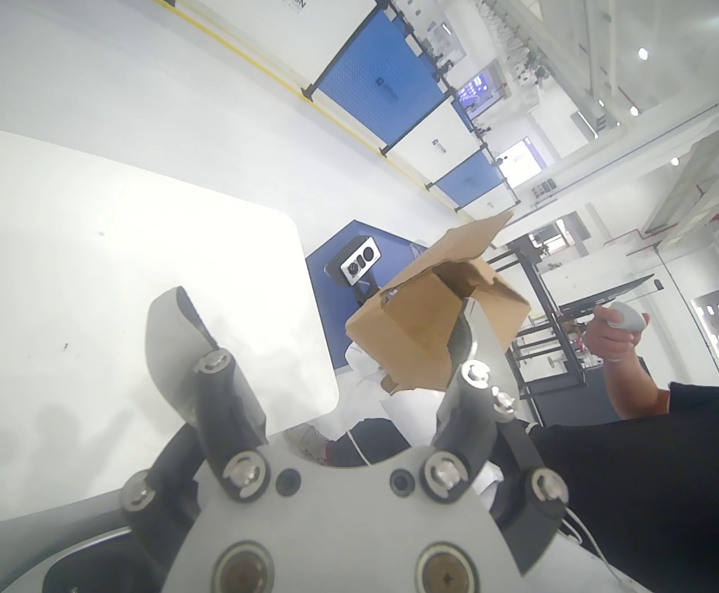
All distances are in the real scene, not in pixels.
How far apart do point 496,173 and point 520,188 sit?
1296mm

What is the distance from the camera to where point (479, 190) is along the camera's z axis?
5.192 metres

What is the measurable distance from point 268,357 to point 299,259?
324 mm

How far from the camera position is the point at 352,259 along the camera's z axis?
321 millimetres

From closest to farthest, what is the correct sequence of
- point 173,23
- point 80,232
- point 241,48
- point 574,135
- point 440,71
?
point 80,232
point 173,23
point 241,48
point 440,71
point 574,135

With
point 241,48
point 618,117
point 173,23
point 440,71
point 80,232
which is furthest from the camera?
point 618,117

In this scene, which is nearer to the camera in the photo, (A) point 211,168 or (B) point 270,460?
(B) point 270,460

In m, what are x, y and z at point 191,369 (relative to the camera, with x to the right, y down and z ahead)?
(-0.047, 0.021, 0.078)

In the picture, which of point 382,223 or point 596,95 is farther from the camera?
point 596,95

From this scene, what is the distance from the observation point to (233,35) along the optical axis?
7.630 ft

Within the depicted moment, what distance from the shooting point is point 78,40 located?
1266mm

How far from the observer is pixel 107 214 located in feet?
1.576

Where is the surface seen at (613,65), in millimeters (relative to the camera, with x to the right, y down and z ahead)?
(4513, -3950, 3970)

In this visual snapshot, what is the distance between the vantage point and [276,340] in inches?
24.99

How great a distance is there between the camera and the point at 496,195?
214.61 inches

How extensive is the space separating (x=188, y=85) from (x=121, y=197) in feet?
6.158

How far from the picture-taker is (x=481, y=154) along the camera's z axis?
14.269ft

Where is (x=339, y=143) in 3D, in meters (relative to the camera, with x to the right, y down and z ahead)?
(-0.111, -1.768, 3.065)

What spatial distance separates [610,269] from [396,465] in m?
7.891

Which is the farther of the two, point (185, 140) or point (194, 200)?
point (185, 140)

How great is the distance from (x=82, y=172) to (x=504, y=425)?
28.84 inches

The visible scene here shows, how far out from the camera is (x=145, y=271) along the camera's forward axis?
49.0 cm

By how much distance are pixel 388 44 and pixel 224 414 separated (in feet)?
11.962
